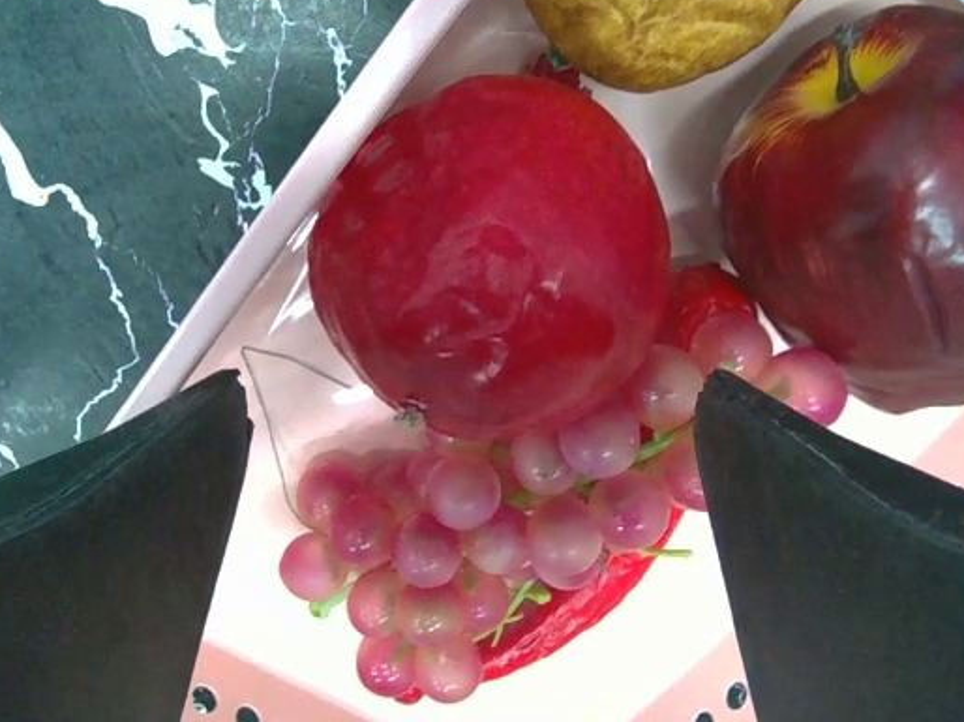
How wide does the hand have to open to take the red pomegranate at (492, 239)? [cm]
7.1 cm
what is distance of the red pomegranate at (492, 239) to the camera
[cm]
14.5 cm
